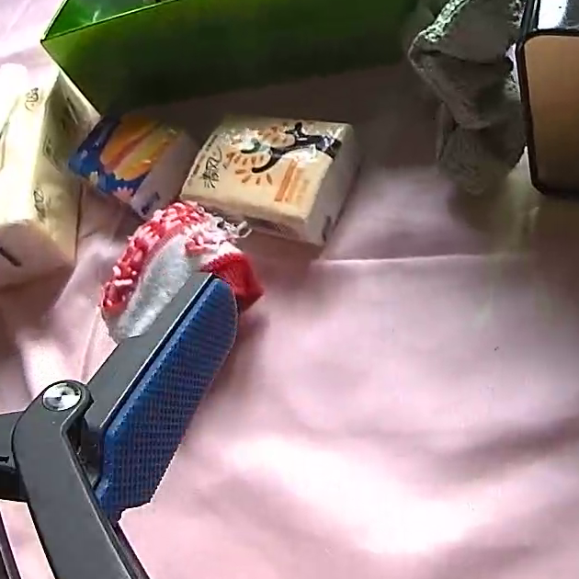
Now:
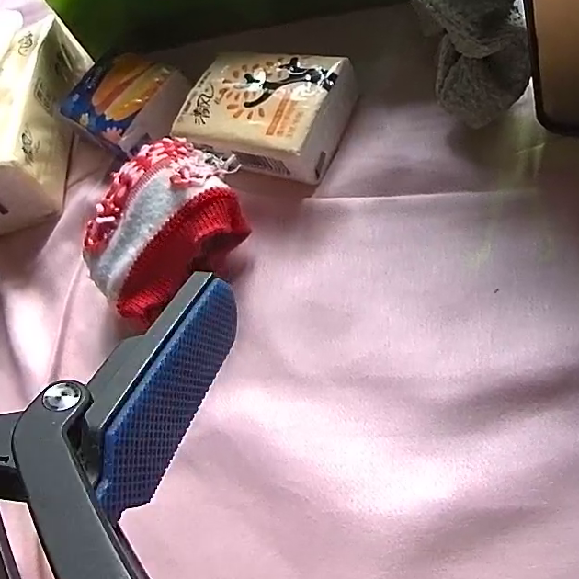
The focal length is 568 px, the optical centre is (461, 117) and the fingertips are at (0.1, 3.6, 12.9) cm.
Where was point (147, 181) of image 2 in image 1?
[163, 247]
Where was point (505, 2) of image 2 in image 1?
[501, 75]
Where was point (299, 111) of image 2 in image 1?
[305, 179]
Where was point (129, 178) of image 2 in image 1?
[144, 243]
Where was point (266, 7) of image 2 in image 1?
[267, 67]
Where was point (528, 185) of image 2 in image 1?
[525, 248]
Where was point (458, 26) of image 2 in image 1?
[456, 100]
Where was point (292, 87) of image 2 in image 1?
[298, 154]
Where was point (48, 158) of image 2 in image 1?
[59, 214]
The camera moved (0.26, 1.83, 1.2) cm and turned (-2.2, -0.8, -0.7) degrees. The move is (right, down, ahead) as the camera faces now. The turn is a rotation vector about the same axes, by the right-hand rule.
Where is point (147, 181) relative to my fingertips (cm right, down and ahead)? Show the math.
Same point in image 1: (163, 247)
Lens distortion: too large to triangulate
Depth by eye ≈ 19.1 cm
Right of the camera ≈ -11.9 cm
Down from the camera ≈ 2.4 cm
Offset = (right, down, depth) − fingertips = (-11.9, 2.4, 19.1) − (0.1, 3.6, 12.9) = (-12.0, -1.2, 6.2) cm
Between the fingers? no
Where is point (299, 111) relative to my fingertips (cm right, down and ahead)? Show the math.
Same point in image 1: (305, 179)
Lens distortion: small
Without the rotation = (305, 179) rotated by (2.2, 0.8, 0.7) degrees = (313, 155)
Disparity in y = 155 − 111 = 44 px
Pixels from centre = 155 − 117 = 38 px
Depth = (focal length × move down − pixels from centre × move ahead) / disparity = (568 × 1.83 − 38 × 1.2) / 44 = (1039.44 − 45.6) / 44 = 993.84 / 44 = 22.6 cm
Right of the camera ≈ -6.6 cm
Down from the camera ≈ -0.2 cm
Offset = (right, down, depth) − fingertips = (-6.6, -0.2, 22.6) − (0.1, 3.6, 12.9) = (-6.7, -3.8, 9.7) cm
Between the fingers? no
